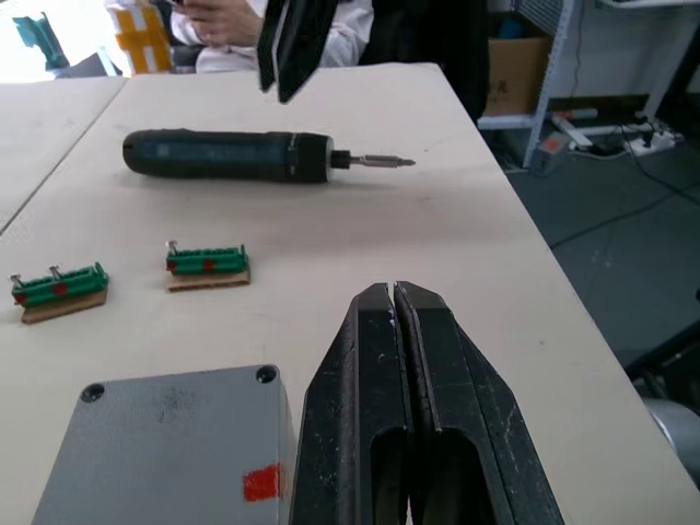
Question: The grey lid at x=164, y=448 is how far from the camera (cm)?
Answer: 13.7

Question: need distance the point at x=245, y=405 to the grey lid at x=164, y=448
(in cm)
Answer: 2.8

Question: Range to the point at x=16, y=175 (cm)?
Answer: 36.6

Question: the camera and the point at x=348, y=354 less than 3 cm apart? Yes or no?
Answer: no

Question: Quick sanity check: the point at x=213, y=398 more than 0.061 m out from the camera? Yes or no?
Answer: yes

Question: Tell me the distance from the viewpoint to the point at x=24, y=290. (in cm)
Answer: 24.1

